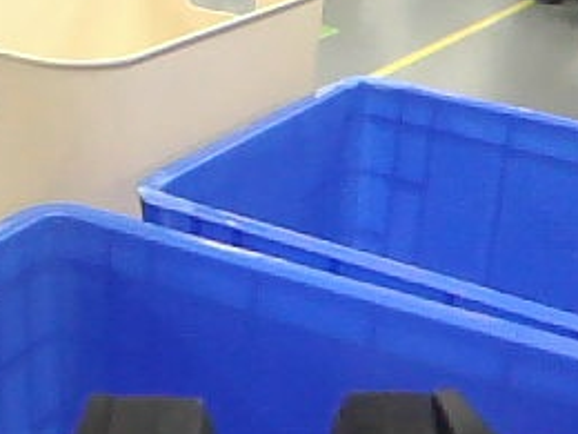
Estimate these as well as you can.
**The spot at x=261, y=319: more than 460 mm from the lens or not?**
Yes.

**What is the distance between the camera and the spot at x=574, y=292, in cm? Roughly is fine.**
86 cm, roughly.

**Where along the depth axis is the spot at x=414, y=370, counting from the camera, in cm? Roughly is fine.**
Roughly 55 cm.

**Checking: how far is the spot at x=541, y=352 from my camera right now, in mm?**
Close to 519 mm.

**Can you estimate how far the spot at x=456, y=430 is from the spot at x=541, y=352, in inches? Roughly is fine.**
Straight line: 17 in.

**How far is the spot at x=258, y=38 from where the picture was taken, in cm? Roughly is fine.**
Looks like 82 cm.

